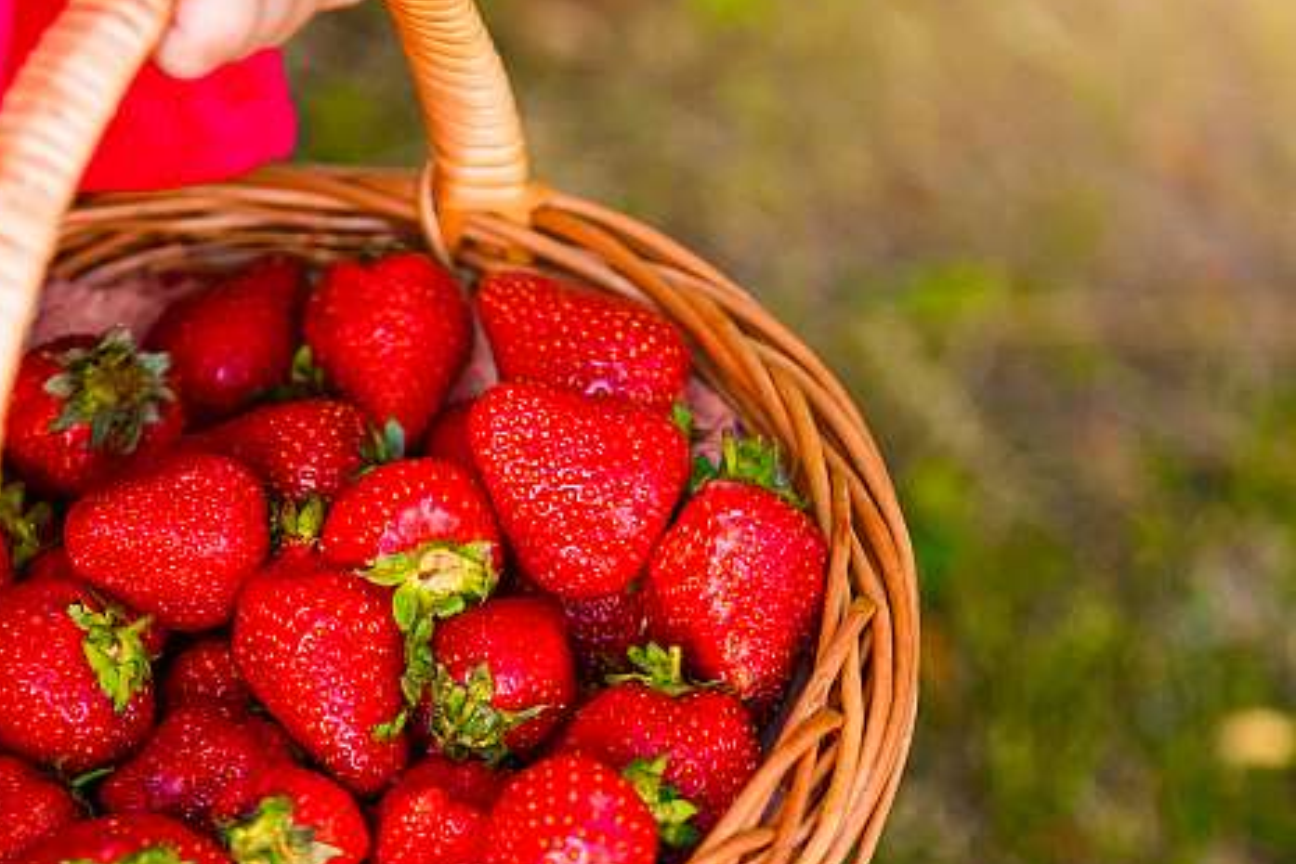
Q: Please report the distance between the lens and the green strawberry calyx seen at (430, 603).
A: Looks like 60.8 cm.
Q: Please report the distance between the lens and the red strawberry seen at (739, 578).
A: Looks like 60.0 cm.
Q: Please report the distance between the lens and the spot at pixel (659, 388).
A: Looks like 64.4 cm.
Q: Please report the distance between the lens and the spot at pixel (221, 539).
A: Looks like 61.6 cm.
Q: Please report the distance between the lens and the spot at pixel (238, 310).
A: Looks like 67.9 cm.
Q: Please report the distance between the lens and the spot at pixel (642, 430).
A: Looks like 61.2 cm.
